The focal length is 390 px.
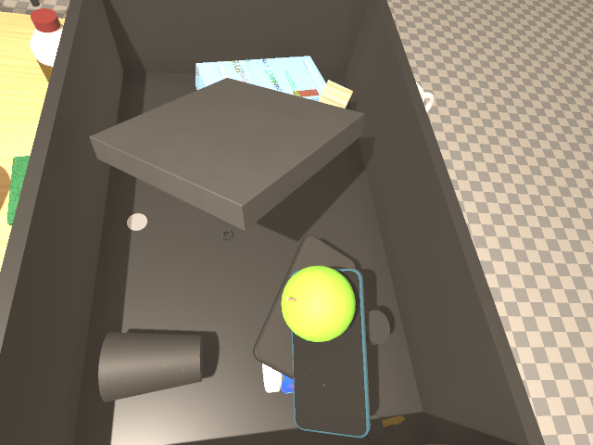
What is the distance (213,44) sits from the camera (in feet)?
1.990

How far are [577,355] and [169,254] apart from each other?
1286 millimetres

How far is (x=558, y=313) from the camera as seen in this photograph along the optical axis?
1244mm

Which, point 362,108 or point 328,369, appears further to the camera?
point 362,108

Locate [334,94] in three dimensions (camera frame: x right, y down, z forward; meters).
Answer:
(0.054, -0.185, 0.558)

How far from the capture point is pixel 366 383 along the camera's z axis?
13.88 inches

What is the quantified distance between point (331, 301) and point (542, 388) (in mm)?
1136

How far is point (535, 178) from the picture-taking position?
1513 mm

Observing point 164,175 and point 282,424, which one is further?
point 282,424

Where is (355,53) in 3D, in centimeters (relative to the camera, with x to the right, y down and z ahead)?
(9.7, -27.8, 63.7)

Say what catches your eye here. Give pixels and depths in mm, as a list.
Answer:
- phone (334, 375): 363 mm
- cap (376, 327): 401 mm
- coin (137, 222): 508 mm
- key (381, 425): 433 mm

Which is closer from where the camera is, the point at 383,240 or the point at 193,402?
the point at 193,402

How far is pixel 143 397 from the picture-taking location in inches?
16.33

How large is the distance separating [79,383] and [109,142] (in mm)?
252

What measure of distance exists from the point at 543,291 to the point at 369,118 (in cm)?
105.7

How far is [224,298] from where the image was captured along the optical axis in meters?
0.478

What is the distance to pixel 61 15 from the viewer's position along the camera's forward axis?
156.4 cm

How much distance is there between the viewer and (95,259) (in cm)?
47.1
